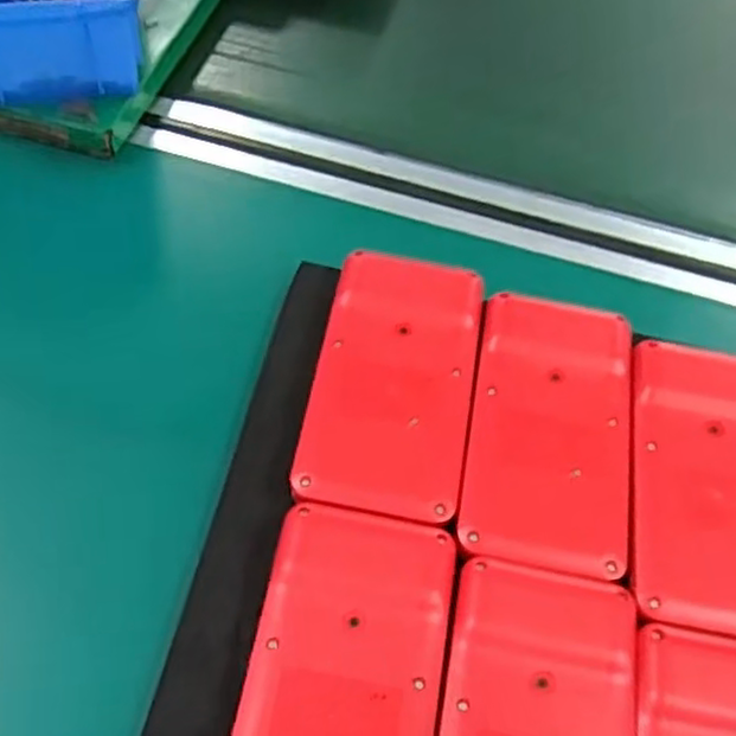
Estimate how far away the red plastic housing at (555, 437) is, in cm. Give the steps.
Endpoints: (572, 306), (538, 568)
True span ≈ 10.3 cm
Span in pixels = √((572 - 538)² + (568 - 306)²) = 264 px
Focal length ≈ 820 px
Distance from the camera = focal length × true span / span in pixels = 820 × 10.3 / 264 = 32.0 cm
